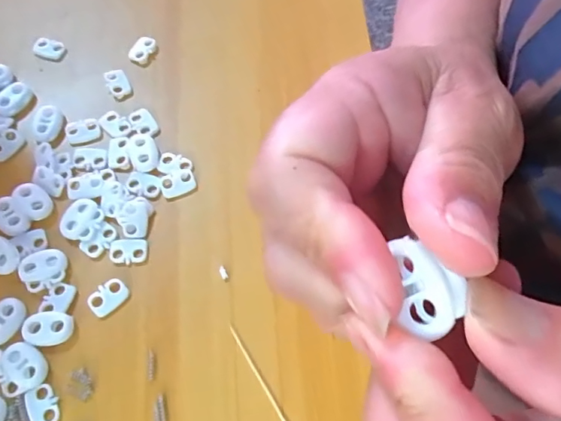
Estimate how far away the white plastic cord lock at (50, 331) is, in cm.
22.7
